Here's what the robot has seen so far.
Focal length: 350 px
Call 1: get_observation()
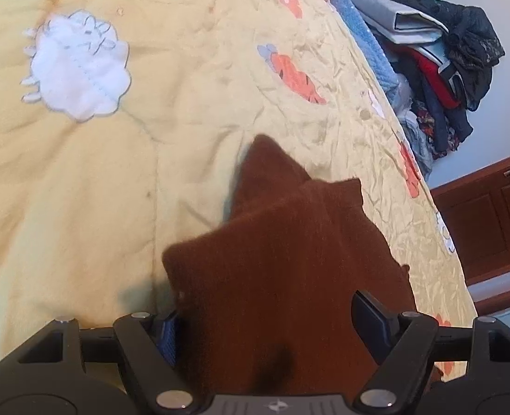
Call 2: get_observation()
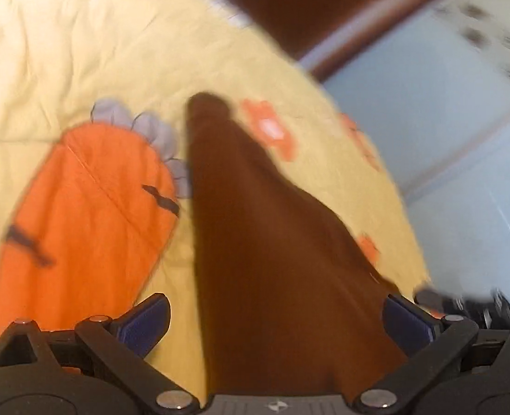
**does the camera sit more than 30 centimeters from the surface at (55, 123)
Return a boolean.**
false

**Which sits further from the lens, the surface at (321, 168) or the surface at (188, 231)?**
surface at (321, 168)

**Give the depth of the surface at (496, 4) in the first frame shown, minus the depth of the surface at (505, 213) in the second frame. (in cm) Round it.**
85

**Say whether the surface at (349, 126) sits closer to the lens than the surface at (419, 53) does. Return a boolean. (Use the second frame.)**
true

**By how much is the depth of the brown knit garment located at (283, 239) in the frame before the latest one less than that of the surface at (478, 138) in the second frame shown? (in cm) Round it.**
73

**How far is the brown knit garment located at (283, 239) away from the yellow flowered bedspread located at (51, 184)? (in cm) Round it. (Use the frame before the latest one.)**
11

